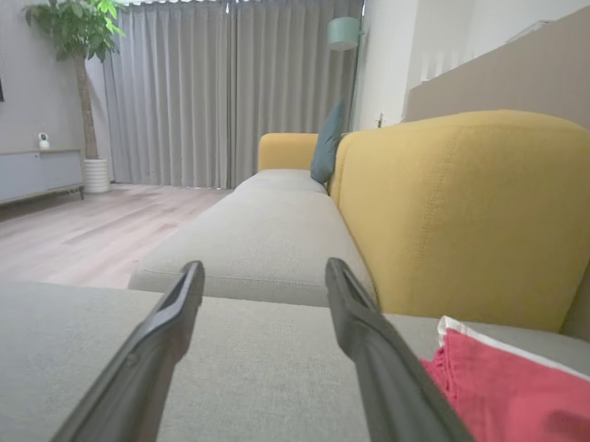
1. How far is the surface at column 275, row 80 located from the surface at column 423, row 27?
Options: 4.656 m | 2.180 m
2.180 m
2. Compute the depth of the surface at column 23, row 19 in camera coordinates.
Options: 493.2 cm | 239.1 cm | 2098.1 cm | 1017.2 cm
239.1 cm
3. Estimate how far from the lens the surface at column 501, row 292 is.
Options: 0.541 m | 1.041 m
0.541 m
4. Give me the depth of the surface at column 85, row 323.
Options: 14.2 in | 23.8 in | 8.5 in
14.2 in
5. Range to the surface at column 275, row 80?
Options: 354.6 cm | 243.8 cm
354.6 cm
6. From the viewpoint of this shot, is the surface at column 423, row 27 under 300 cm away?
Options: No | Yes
Yes
